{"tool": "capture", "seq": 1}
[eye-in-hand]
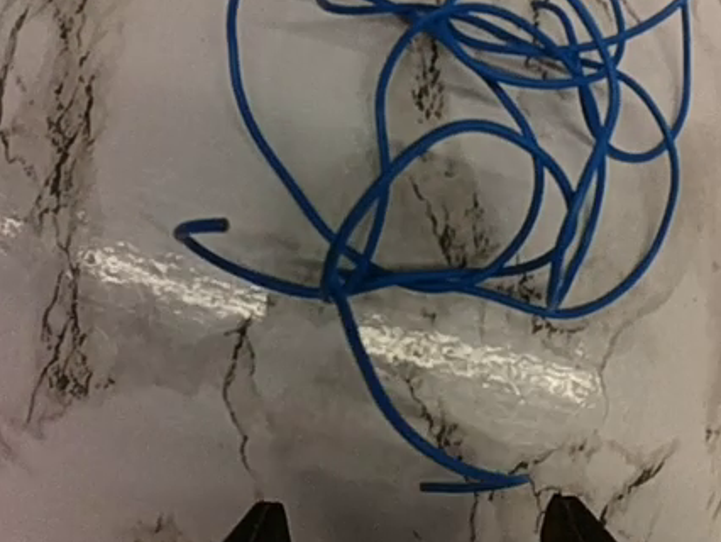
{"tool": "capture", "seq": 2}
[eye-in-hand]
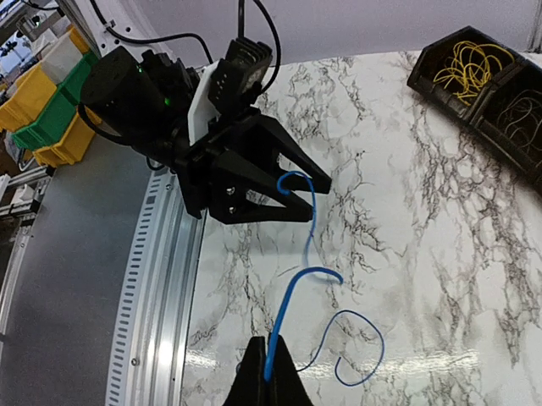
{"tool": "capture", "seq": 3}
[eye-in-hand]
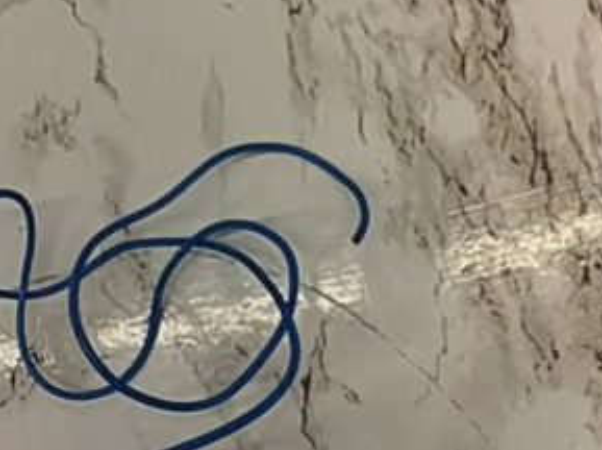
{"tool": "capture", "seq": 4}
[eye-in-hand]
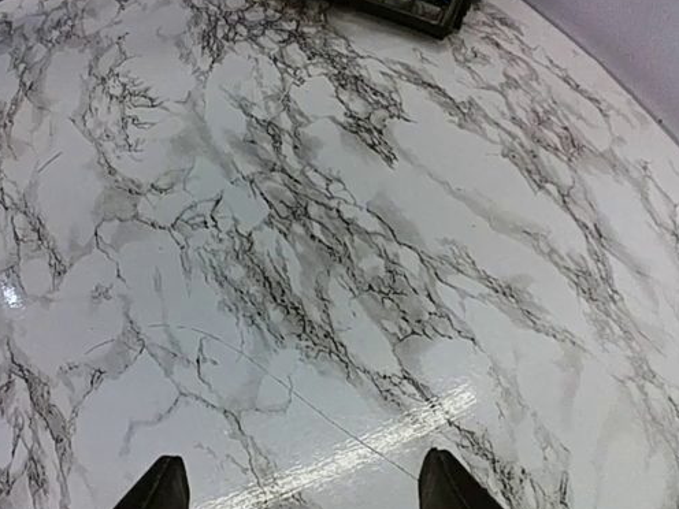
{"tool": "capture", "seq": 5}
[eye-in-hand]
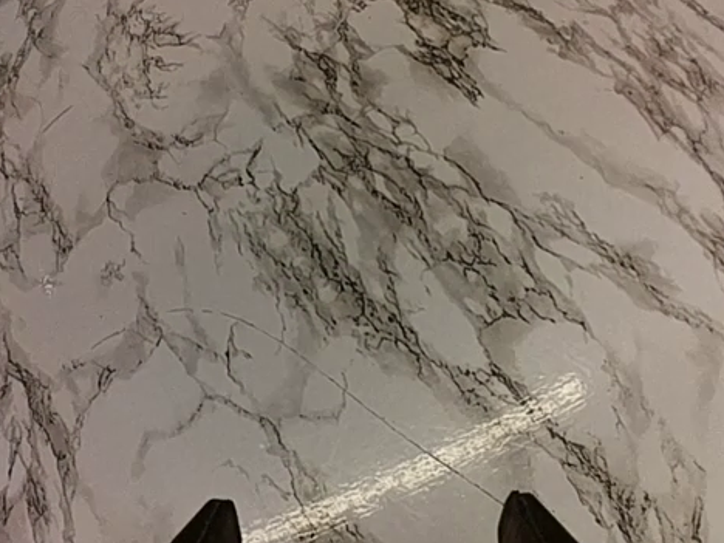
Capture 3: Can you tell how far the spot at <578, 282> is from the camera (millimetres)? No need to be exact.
roughly 149 mm
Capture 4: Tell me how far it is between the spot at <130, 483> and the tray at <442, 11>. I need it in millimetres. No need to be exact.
roughly 472 mm
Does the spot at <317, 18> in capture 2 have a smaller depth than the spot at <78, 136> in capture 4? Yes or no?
no
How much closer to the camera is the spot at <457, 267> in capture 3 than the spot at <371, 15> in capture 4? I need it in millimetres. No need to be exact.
321 mm
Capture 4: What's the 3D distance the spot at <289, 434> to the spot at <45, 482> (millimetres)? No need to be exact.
roughly 158 mm
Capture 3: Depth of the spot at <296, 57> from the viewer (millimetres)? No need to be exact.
roughly 161 mm
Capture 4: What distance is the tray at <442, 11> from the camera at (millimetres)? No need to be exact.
roughly 417 mm
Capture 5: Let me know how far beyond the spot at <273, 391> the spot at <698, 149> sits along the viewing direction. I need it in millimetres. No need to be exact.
roughly 45 mm
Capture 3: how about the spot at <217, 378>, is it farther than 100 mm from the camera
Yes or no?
yes
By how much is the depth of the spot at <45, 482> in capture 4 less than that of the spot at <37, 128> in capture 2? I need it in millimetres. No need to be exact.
256 mm
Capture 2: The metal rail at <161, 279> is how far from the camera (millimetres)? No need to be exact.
roughly 381 mm
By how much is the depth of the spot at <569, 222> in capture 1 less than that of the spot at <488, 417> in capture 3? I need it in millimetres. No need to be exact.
34 mm
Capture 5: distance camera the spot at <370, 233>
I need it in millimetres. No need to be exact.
roughly 278 mm
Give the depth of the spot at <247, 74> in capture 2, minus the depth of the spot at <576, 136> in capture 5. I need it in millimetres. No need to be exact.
-126 mm
